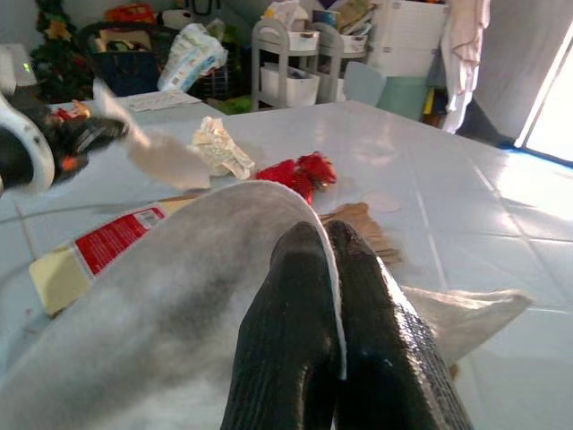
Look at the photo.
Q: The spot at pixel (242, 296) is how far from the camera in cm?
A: ~13 centimeters
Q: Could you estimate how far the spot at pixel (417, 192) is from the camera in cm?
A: ~50 centimeters
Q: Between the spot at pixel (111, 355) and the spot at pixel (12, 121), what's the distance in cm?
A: ~20 centimeters
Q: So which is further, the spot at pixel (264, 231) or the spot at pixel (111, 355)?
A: the spot at pixel (111, 355)
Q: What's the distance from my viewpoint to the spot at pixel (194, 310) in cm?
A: ~14 centimeters
